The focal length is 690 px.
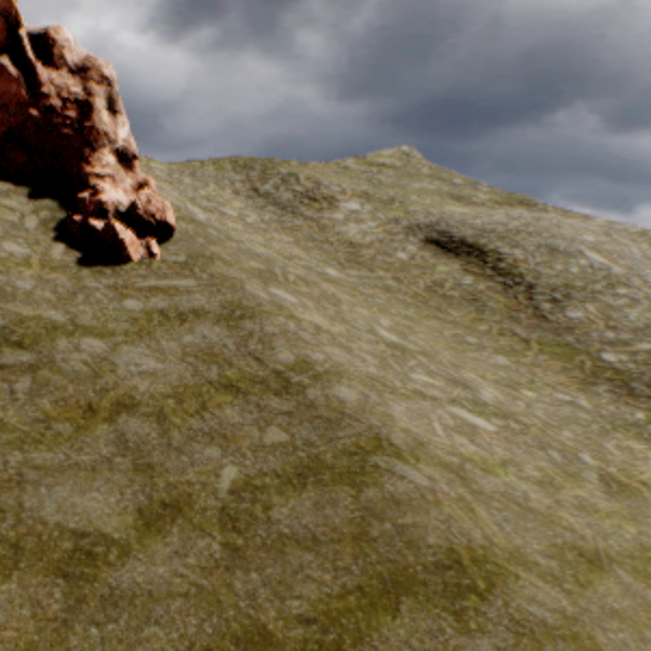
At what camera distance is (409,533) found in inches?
530

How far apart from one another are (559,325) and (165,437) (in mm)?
23738

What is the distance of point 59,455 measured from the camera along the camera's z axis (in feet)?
42.8

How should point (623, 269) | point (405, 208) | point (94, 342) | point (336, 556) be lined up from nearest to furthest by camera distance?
point (336, 556), point (94, 342), point (623, 269), point (405, 208)

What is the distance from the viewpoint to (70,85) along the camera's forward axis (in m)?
24.1

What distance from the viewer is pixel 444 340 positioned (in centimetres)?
2964

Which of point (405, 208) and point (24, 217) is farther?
point (405, 208)

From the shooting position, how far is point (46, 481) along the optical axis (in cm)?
1237

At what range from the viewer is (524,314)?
34.6 meters

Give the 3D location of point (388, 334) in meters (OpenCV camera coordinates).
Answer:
(1.92, 0.43, 24.16)

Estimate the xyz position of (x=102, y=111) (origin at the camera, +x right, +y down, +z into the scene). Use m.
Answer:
(-7.63, -7.12, 24.01)

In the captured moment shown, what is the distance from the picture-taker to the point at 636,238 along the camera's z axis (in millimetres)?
53121

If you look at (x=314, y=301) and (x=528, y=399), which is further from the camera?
(x=528, y=399)

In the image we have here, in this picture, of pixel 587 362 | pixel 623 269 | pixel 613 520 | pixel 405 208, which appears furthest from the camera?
pixel 405 208

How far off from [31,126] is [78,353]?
10.7 m

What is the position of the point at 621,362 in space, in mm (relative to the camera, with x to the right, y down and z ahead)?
(11666, 1811, 31074)

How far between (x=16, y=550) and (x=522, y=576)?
31.3 ft

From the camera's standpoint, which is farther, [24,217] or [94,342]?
[24,217]

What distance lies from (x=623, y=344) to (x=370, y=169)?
4233 centimetres

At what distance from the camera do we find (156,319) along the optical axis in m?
18.0

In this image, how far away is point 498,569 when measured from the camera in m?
13.4

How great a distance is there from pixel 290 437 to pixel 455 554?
4175 millimetres

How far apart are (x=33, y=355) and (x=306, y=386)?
6.49 metres
